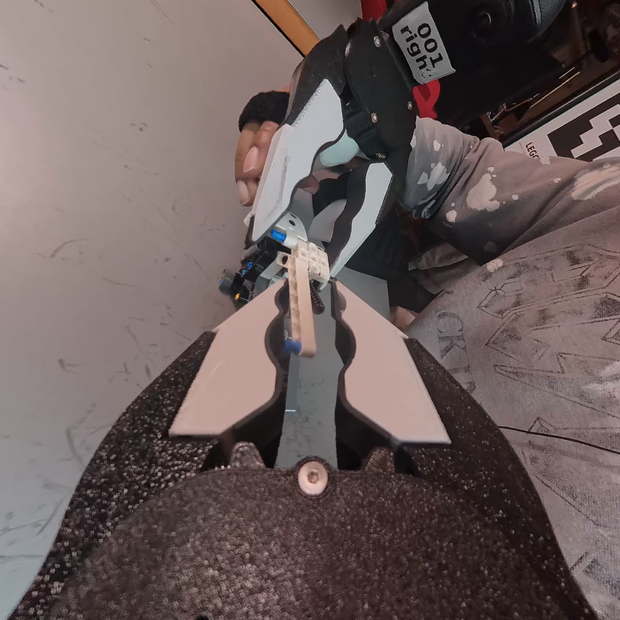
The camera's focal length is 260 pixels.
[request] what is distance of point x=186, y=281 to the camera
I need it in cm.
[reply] ~18.8 centimeters
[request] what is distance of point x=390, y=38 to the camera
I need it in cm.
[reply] ~16.6 centimeters
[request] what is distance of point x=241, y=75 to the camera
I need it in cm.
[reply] ~31.1 centimeters
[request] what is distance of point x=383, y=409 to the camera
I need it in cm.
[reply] ~6.9 centimeters
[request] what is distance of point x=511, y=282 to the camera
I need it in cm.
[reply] ~28.4 centimeters
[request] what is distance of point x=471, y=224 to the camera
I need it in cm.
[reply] ~36.7 centimeters
